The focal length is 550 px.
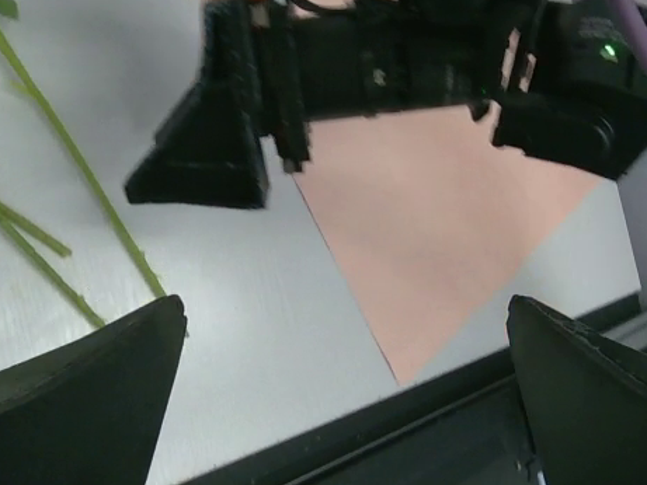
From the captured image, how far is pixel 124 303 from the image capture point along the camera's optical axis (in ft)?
1.152

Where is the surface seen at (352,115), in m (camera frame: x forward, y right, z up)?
(0.282, 0.015, 0.065)

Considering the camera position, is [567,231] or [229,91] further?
[567,231]

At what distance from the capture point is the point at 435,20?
0.243 meters

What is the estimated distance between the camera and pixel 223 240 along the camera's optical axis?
400 millimetres

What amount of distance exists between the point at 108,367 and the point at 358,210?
385 millimetres

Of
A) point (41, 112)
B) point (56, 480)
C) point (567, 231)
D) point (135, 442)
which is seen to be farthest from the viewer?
point (567, 231)

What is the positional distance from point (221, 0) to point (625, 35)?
167 millimetres

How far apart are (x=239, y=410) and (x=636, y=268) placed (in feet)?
2.178

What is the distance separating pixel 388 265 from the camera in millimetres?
490

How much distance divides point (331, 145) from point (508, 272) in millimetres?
258

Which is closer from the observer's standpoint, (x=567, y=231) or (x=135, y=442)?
(x=135, y=442)

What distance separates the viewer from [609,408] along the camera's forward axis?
8.9 centimetres

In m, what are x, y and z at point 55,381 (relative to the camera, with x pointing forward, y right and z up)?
(0.089, -0.043, -0.022)

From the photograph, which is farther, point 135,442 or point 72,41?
point 72,41

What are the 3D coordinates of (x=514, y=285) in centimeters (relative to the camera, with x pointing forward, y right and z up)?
(59.8, 21.1, -4.7)

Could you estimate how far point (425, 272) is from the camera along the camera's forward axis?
516mm

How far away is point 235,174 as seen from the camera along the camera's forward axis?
28.0 cm

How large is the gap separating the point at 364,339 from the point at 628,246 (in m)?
0.529

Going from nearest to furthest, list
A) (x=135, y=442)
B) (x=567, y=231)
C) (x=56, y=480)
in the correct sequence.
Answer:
(x=56, y=480), (x=135, y=442), (x=567, y=231)

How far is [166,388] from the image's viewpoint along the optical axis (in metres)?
0.136

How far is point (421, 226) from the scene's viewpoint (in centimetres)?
52.4
